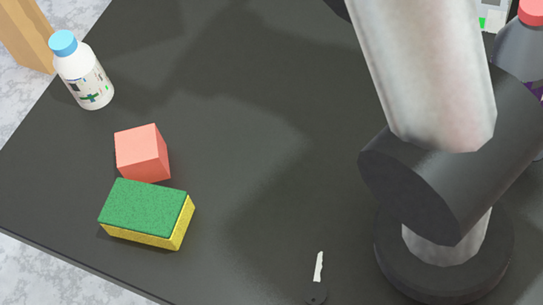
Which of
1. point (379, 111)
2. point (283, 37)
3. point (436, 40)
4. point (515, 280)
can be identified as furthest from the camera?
point (283, 37)

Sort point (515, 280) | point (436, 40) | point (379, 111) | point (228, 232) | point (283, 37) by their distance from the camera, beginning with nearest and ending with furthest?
point (436, 40), point (515, 280), point (228, 232), point (379, 111), point (283, 37)

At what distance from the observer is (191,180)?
0.783 metres

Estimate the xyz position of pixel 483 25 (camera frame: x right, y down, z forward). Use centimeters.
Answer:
(25.3, -15.2, 81.8)

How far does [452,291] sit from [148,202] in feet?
1.065

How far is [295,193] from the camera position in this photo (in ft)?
2.469

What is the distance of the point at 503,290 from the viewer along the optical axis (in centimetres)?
66.0

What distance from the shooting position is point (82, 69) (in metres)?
0.799

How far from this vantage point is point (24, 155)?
84.0cm

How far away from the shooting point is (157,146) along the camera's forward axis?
757 millimetres

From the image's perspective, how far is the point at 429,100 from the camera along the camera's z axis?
1.489ft

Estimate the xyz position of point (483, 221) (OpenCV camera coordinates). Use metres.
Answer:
(0.183, 0.060, 0.588)

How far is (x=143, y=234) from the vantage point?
72.2 centimetres

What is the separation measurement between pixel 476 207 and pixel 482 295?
191 millimetres

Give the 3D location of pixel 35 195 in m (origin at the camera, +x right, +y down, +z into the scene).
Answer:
(-0.279, 0.050, 0.807)

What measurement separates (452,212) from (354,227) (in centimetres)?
24.1

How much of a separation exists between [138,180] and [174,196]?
71mm

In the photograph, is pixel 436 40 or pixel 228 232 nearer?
pixel 436 40

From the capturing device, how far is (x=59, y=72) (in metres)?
0.804

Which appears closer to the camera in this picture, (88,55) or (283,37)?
(88,55)

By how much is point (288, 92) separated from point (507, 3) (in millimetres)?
270

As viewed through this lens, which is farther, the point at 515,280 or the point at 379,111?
the point at 379,111

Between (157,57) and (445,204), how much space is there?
51.3 cm
